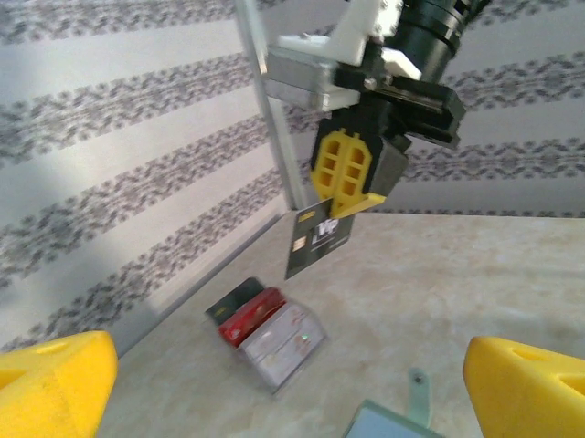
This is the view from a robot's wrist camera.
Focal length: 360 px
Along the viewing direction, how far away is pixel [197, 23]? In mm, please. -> It's 682 millimetres away.
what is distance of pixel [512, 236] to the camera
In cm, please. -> About 56.2 centimetres.
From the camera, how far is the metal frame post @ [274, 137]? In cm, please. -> It's roughly 86.4 centimetres from the lens.
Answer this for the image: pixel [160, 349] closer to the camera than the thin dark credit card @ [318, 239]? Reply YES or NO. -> NO.
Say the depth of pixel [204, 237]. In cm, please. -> The depth is 70.7 centimetres.
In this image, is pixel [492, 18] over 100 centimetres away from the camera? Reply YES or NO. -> NO.
